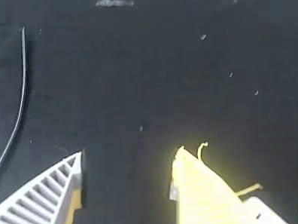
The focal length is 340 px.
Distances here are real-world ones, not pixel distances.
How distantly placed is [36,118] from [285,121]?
173 mm

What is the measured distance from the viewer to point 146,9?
288 millimetres

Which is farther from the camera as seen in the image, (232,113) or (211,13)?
(211,13)

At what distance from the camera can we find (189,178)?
10.7cm

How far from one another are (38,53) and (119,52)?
0.061m

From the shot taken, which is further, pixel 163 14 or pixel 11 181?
pixel 163 14

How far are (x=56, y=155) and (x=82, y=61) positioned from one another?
0.252ft

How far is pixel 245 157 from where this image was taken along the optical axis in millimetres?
233

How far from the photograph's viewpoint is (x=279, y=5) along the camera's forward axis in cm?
31.1

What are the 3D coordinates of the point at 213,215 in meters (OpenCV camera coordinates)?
(0.017, 0.027, 0.094)

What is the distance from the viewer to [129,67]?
0.839 feet

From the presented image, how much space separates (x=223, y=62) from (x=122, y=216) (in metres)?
0.140

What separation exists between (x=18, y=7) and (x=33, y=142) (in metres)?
0.122

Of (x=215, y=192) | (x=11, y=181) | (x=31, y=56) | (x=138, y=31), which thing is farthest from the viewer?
(x=138, y=31)

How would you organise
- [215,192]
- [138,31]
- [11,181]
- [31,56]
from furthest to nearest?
[138,31], [31,56], [11,181], [215,192]

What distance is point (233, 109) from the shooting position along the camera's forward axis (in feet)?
0.822

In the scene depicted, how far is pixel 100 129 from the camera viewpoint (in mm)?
227

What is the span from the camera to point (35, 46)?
25.3 centimetres

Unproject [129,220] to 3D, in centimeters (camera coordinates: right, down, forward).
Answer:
(-1.1, 6.3, 20.2)

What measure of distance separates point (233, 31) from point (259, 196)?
0.135 meters

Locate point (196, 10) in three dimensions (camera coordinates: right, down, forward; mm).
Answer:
(40, -87, 295)

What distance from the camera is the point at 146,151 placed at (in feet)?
0.737

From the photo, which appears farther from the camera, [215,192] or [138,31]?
[138,31]
